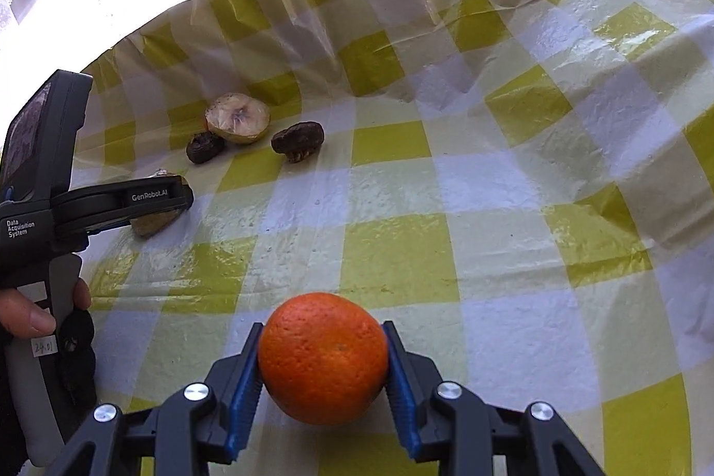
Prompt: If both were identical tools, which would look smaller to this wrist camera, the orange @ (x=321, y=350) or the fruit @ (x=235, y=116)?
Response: The fruit

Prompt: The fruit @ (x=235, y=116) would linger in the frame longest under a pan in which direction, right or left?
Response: Left

